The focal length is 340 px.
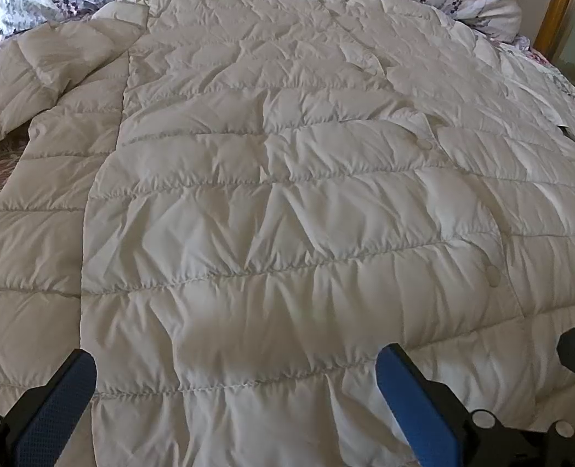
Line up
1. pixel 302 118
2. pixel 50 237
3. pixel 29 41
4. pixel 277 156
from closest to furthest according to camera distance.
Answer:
pixel 50 237 → pixel 277 156 → pixel 302 118 → pixel 29 41

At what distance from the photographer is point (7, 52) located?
216 millimetres

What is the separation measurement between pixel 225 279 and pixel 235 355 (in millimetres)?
30

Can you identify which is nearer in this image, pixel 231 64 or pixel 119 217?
pixel 119 217

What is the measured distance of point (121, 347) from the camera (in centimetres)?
11.1

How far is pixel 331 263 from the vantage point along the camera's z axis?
0.136 meters

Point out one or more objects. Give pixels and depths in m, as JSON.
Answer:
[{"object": "coat", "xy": [266, 237], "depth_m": 0.138}]

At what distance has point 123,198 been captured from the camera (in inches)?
5.67

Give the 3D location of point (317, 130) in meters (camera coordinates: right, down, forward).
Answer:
(0.018, -0.058, 0.185)

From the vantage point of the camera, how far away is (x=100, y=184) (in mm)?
148

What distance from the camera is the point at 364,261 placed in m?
0.137

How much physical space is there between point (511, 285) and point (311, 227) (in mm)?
102

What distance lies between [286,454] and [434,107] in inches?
9.24

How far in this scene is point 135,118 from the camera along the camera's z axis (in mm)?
183

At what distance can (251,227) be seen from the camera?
0.140 meters

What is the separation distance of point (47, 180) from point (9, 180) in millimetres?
30

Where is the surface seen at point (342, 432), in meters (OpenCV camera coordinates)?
(0.022, 0.070, 0.104)

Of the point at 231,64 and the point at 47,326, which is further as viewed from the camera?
the point at 231,64
